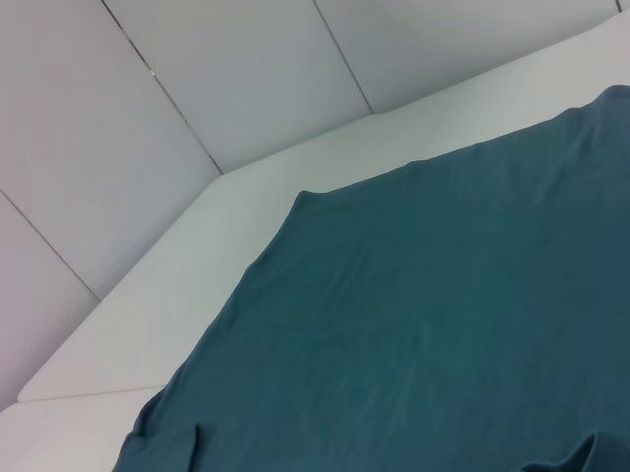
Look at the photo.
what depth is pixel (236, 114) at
about 115.2 cm

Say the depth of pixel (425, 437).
about 38.8 cm

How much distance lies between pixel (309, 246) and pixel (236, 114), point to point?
about 51.8 cm

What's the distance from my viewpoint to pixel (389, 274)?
about 57.5 cm

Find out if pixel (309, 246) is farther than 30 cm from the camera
yes

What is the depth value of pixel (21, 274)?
about 92.6 cm

